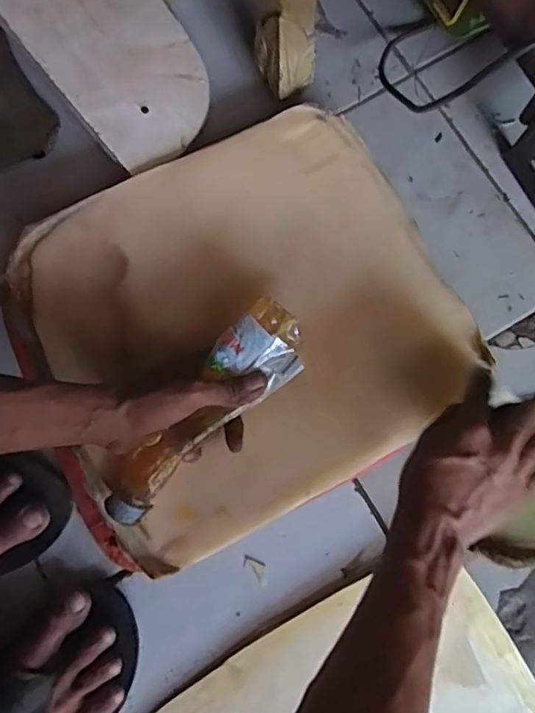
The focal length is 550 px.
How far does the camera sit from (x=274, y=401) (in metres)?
0.51

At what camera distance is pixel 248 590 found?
52.2cm

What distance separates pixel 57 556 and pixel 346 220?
421 millimetres

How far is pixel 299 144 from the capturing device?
54.8cm

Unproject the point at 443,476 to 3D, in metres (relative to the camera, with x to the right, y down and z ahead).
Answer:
(0.130, 0.088, 0.403)

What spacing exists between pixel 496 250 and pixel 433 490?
29.4cm

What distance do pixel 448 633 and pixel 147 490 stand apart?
0.30m

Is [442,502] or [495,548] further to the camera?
[495,548]

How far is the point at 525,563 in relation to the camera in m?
0.51

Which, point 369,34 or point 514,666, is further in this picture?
point 369,34

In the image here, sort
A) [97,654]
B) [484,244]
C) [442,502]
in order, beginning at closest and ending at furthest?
[442,502], [97,654], [484,244]

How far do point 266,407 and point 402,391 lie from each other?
0.13 m

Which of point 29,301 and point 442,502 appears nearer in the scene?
point 442,502

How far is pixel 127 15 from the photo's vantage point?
57.1cm

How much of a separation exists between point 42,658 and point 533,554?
0.44 m

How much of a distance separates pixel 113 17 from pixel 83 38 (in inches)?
1.63

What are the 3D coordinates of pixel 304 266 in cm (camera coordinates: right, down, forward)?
(3.6, -8.7, 52.0)

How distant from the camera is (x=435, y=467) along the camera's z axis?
0.41m

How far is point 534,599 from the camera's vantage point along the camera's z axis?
515 mm

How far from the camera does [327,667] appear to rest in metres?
0.35

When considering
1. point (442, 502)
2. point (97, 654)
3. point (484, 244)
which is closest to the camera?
point (442, 502)

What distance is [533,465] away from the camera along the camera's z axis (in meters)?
0.41

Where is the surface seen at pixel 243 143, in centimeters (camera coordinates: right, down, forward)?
(-2.4, -21.6, 54.2)
